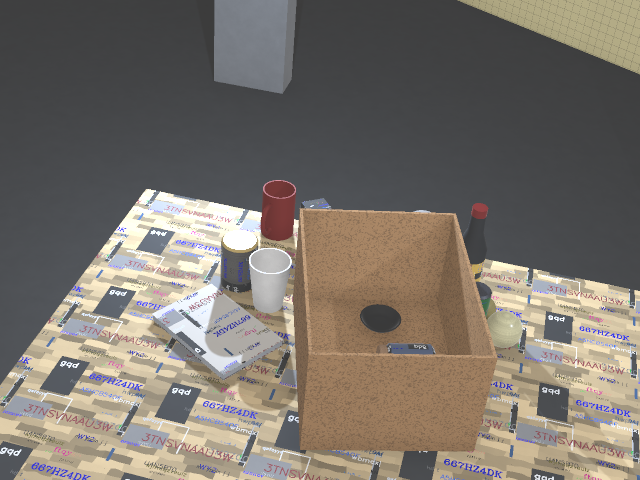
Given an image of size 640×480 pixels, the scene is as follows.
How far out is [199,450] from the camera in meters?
1.603

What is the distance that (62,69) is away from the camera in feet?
13.807

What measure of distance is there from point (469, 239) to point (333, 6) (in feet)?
11.048

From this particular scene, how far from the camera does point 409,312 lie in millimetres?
1927

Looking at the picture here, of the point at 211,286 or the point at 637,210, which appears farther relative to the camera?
the point at 637,210

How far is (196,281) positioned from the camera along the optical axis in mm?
1959

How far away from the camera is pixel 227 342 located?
5.902ft

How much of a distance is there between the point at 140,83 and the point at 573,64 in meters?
2.075

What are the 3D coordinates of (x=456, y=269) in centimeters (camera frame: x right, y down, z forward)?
(25.5, 5.5, 179.2)

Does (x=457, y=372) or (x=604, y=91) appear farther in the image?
(x=604, y=91)

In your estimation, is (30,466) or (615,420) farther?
(615,420)

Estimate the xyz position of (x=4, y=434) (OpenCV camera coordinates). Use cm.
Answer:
(-52.7, 32.5, 159.9)

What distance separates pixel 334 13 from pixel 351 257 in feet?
10.736

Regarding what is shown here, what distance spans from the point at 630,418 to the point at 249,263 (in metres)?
0.760

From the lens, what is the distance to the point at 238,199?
137.74 inches

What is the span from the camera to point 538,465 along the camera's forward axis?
1633 millimetres

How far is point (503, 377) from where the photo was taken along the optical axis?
1.800 meters
